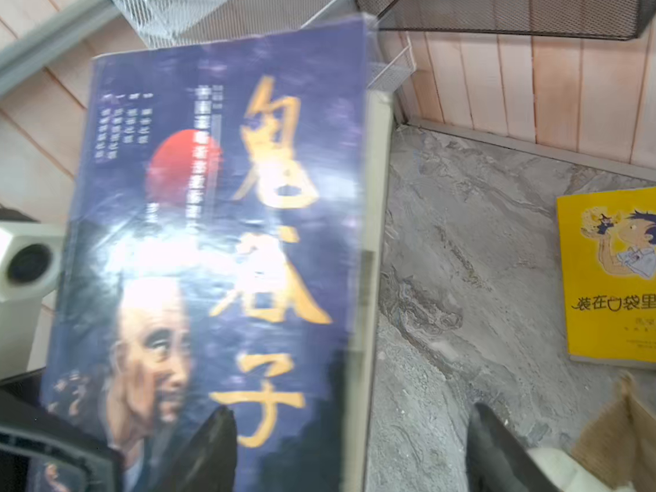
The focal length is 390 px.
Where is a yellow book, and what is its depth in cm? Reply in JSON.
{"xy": [640, 274], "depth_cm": 43.3}
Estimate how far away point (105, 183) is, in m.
0.180
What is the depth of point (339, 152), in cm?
14.9
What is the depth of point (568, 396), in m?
0.402
